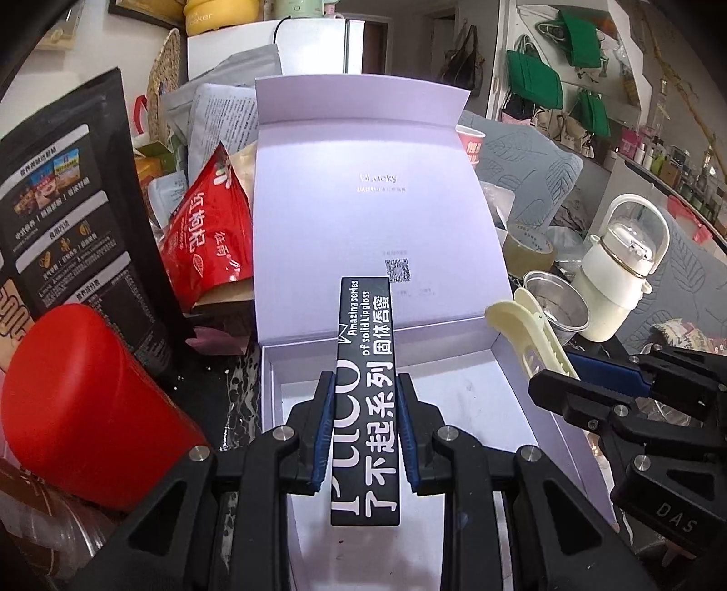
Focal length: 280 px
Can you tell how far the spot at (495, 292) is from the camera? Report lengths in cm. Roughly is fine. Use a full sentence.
The range from the camera to the spot at (495, 292) is 23 cm.
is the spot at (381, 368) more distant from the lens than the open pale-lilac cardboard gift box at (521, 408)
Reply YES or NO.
NO
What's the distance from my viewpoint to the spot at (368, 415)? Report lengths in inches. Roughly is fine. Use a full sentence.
The camera sees the spot at (368, 415) at a depth of 4 in.
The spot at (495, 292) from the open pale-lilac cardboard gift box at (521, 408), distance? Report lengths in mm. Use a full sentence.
The 3D distance between the spot at (495, 292) and the open pale-lilac cardboard gift box at (521, 408) comes to 112 mm.
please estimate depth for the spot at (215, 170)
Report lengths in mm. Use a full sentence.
From the lens, the spot at (215, 170) is about 218 mm away.
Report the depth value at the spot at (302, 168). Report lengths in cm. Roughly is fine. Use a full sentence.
The spot at (302, 168) sits 22 cm from the camera.
